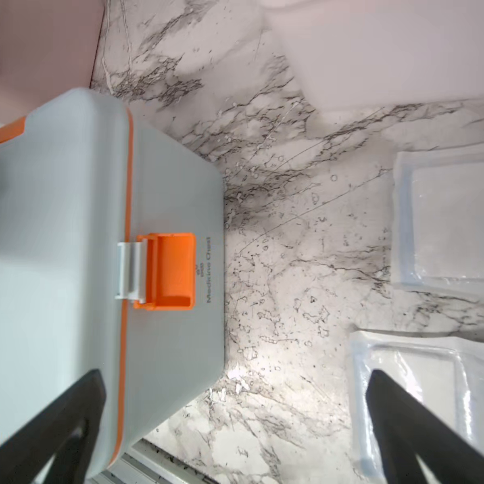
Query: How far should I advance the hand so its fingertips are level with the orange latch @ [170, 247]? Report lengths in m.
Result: 0.087 m
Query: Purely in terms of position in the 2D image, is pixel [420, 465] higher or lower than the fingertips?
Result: lower
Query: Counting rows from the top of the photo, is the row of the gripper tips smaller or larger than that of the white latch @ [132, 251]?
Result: larger
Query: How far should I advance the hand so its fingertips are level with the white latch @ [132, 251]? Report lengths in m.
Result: 0.080 m
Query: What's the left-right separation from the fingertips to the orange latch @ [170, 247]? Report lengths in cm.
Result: left 4.3 cm
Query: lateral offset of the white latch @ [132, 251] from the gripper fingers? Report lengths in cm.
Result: left 6.5 cm
